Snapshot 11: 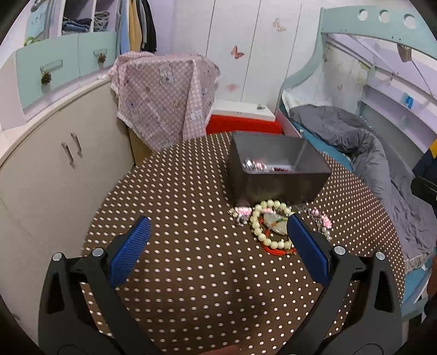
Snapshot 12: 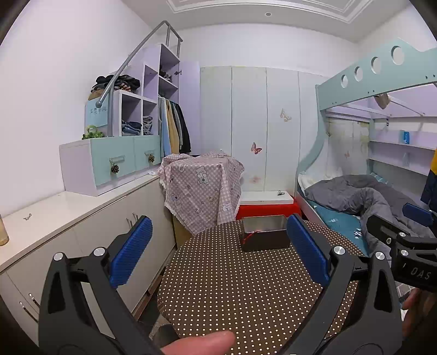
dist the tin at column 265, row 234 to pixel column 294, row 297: 20 cm
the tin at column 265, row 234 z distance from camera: 42 cm
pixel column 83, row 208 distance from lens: 55 cm
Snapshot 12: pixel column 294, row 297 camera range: 25 cm
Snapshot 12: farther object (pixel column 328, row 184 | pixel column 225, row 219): Pixel column 328, row 184
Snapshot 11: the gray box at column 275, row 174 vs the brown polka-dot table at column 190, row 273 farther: The gray box
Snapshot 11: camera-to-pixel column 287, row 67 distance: 133 cm
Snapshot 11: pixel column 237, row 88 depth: 149 cm
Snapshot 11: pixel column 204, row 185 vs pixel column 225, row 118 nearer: Pixel column 204, row 185
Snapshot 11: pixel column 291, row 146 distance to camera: 28 cm
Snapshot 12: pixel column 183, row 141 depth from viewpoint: 164 cm
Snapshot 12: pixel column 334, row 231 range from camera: 46 cm
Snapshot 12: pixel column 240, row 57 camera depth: 165 cm
